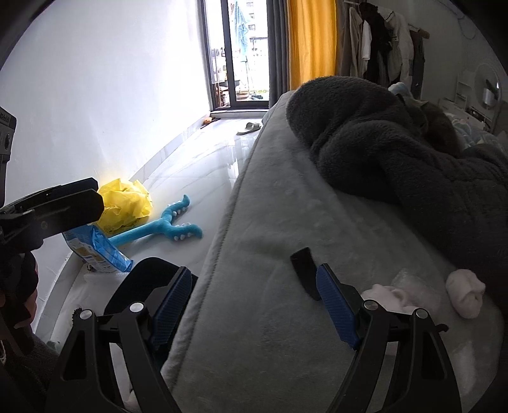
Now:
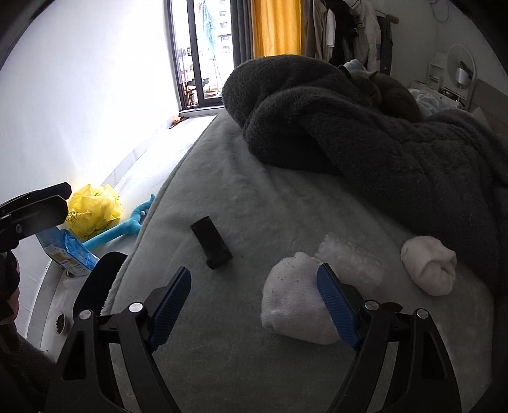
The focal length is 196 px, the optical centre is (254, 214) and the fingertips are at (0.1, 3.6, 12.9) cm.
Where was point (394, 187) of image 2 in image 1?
[446, 226]
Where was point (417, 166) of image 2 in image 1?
[463, 206]
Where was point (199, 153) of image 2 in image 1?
[264, 167]
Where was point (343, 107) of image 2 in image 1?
[416, 148]
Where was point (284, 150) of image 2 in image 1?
[357, 179]
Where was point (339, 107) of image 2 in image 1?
[412, 148]
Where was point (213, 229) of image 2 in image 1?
[311, 260]
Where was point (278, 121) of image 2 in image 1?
[357, 152]
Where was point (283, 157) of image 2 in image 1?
[354, 185]
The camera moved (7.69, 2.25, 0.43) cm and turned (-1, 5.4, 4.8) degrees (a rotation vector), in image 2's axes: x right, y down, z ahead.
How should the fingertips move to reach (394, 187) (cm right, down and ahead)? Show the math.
Match in image 1: (446, 226)
Lens distortion: too large to triangulate
Depth ~ 18.1 cm
Right of the camera ~ 16.1 cm
Down from the camera ~ -3.1 cm
Offset = (right, down, depth) - fingertips = (16.1, -3.1, 18.1) - (0.1, 3.6, 12.9) = (16.0, -6.7, 5.2) cm
Would the fingertips close on that exact spot? no
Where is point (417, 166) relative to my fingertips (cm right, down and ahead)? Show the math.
Match in image 1: (463, 206)
Lens distortion: too large to triangulate
Depth ~ 17.6 cm
Right of the camera ~ 20.5 cm
Down from the camera ~ -6.0 cm
Offset = (right, down, depth) - fingertips = (20.5, -6.0, 17.6) - (0.1, 3.6, 12.9) = (20.4, -9.6, 4.7) cm
Would the fingertips close on that exact spot? no
